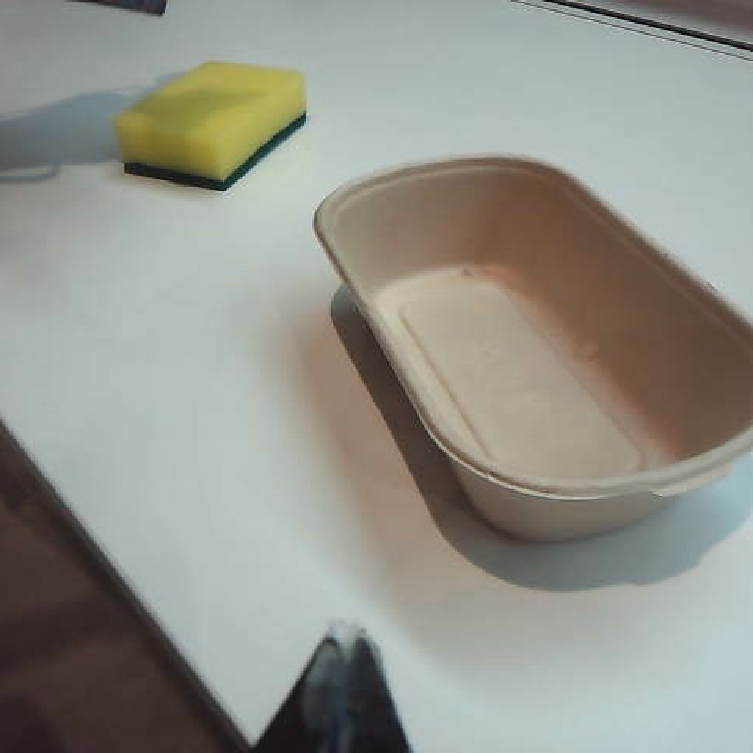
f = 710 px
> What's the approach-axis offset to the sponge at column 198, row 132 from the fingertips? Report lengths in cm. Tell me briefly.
33.0 cm ahead.
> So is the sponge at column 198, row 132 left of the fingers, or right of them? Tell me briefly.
Left, that's it.
